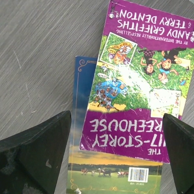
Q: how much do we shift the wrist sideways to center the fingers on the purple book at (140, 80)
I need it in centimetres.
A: Right by 3.1 centimetres
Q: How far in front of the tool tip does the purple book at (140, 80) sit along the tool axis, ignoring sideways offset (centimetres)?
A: About 8.1 centimetres
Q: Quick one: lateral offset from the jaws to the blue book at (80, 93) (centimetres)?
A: Left by 5.4 centimetres
